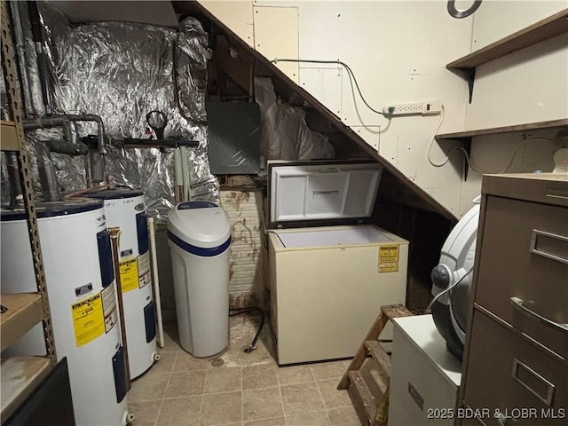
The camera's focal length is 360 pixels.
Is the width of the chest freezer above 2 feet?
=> yes
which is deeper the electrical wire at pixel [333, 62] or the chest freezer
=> the chest freezer
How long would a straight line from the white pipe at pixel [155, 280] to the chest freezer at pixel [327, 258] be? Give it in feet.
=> 4.0 feet
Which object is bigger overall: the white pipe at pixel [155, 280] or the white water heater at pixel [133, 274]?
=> the white water heater
